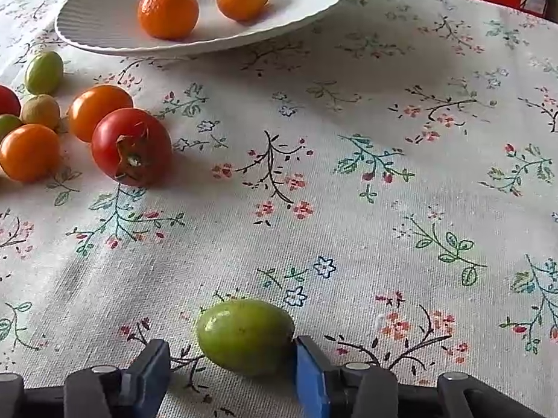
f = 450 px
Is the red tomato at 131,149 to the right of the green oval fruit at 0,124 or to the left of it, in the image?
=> right
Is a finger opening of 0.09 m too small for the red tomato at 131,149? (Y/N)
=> N
